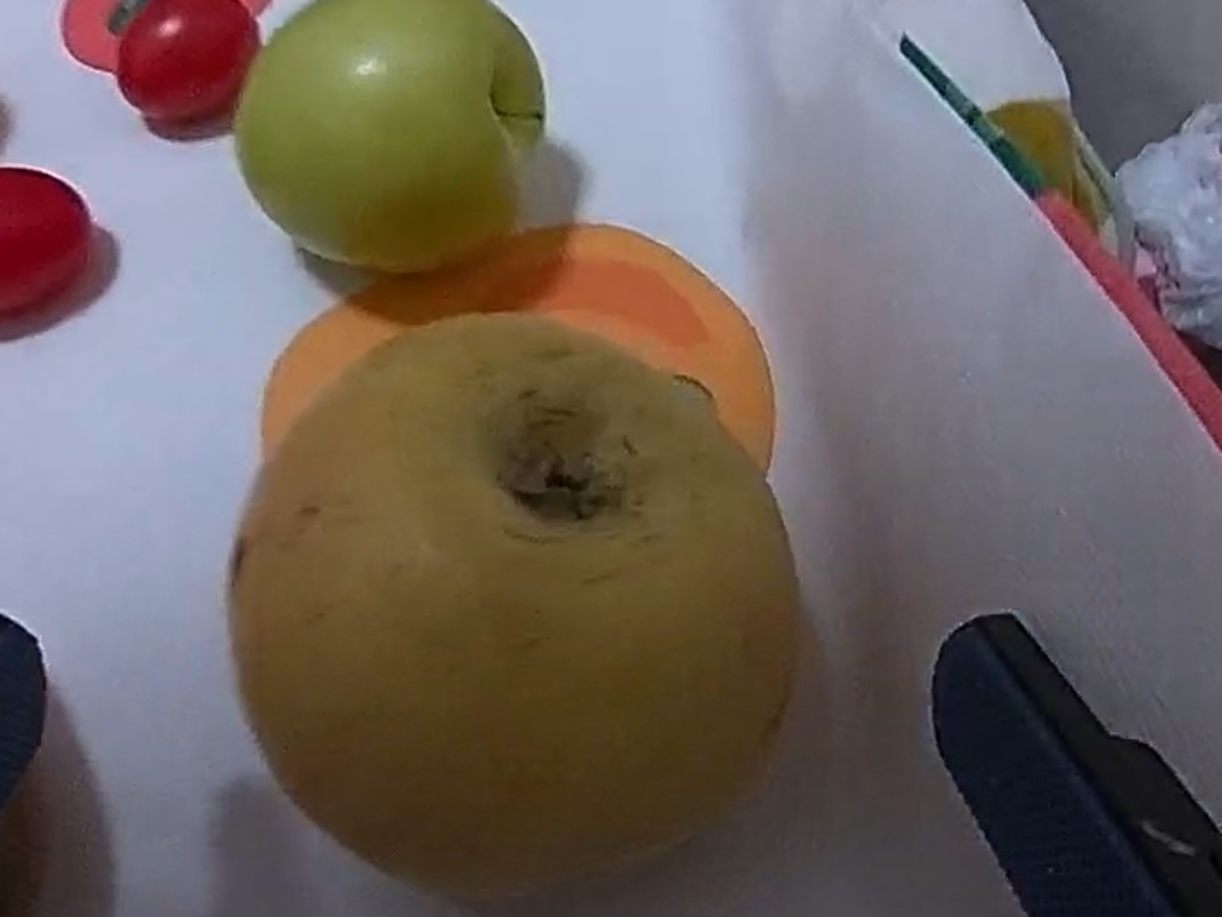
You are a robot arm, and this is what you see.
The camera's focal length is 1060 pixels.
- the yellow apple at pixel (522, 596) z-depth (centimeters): 10.0
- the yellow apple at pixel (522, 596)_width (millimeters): 63
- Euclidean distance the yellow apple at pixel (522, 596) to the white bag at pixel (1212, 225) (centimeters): 61.9
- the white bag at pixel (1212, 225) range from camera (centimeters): 52.6
